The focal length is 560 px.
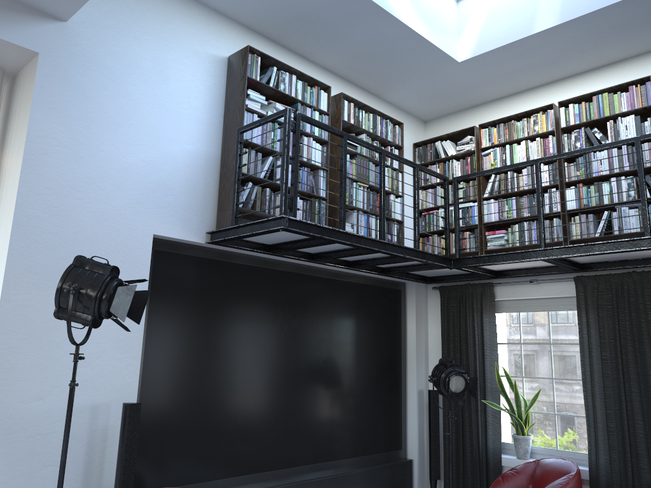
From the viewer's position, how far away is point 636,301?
5086 mm

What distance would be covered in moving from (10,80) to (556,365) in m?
5.54

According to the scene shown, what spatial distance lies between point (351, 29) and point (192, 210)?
2.27 metres

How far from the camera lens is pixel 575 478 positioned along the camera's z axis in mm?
4709

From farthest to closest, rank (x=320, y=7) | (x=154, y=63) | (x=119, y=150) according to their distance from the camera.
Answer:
(x=320, y=7) > (x=154, y=63) > (x=119, y=150)

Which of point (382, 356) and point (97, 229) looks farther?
point (382, 356)

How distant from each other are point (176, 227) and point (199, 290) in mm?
574

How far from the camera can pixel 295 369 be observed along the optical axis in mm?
5255

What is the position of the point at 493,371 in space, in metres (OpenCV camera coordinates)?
(1.77, 1.58, 5.92)

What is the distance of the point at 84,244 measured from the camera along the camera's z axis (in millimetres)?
3886

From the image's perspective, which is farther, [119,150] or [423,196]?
[423,196]

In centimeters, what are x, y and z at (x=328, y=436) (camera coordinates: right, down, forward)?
(3, 208, 543)

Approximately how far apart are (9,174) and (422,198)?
442 centimetres

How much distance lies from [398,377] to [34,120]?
4.49m

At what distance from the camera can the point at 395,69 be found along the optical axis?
19.6 ft

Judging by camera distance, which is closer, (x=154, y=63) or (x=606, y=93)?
(x=154, y=63)

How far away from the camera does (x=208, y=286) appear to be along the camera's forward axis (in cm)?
470

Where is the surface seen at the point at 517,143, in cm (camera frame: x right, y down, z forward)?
(208, -84, 612)

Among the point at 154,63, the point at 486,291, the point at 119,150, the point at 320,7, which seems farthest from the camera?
the point at 486,291

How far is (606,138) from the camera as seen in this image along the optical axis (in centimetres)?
552

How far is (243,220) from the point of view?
16.0 feet

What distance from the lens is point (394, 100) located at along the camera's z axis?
6673 millimetres

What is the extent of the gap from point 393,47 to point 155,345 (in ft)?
11.6
